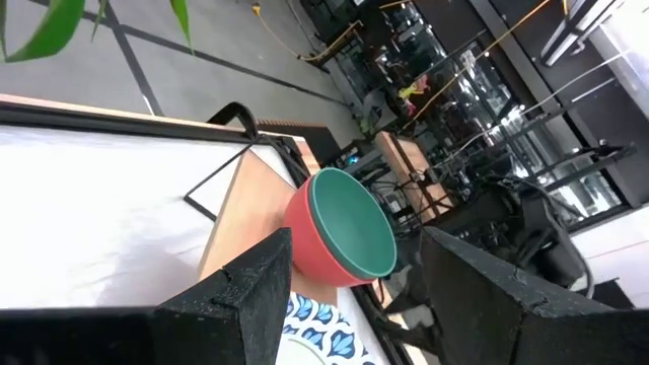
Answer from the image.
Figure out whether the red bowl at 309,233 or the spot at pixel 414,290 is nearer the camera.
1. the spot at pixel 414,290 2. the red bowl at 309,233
2

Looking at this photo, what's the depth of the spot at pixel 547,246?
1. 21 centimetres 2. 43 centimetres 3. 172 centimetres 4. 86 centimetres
2

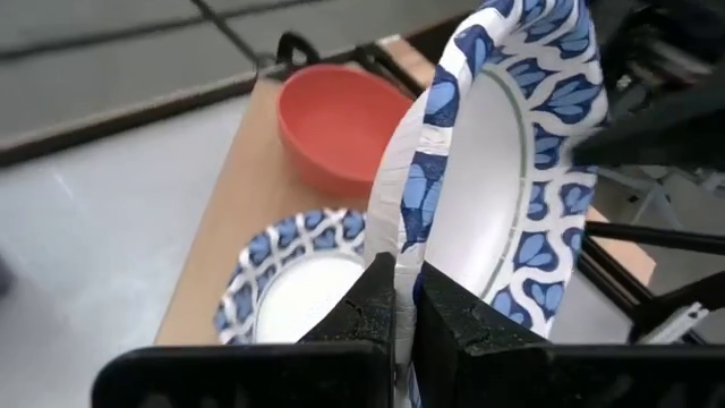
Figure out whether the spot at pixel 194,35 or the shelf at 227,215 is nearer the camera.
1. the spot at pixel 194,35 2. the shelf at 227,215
2

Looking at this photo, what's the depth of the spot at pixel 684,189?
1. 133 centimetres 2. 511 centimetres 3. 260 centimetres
3

